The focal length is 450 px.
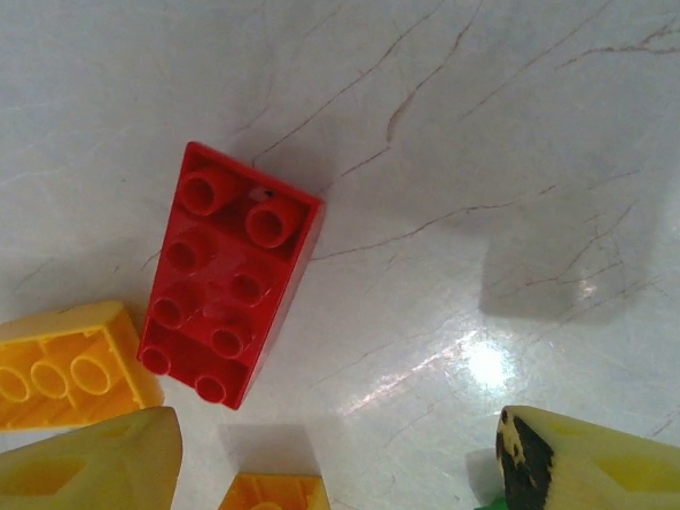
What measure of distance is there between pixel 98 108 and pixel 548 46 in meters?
0.11

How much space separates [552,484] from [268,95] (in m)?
0.10

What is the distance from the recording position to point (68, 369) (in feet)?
0.42

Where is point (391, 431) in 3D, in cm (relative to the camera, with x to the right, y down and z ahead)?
(1.5, 5.3, 13.4)

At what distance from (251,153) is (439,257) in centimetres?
5.3

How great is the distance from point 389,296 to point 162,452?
0.209ft

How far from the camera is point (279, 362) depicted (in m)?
0.13

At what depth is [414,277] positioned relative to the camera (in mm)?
115

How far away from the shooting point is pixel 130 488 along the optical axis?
0.234 ft

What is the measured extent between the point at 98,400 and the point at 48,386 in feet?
0.05

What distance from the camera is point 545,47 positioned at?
9.1cm

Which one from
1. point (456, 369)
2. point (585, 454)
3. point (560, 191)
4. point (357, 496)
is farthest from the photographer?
point (357, 496)

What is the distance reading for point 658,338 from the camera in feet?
0.35

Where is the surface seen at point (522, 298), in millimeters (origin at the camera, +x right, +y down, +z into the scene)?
(44, 11, 110)

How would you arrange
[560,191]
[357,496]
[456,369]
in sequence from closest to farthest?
[560,191] < [456,369] < [357,496]

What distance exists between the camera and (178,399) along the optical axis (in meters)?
0.15

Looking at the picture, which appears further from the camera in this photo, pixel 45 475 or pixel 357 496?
pixel 357 496

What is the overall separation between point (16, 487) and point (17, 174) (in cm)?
10.1

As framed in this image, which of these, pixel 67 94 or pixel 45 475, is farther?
pixel 67 94

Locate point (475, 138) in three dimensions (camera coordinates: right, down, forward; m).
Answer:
(0.030, -0.026, 0.100)

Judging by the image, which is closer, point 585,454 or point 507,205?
point 585,454

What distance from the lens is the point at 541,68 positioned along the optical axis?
0.303 ft

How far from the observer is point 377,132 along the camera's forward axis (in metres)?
0.10
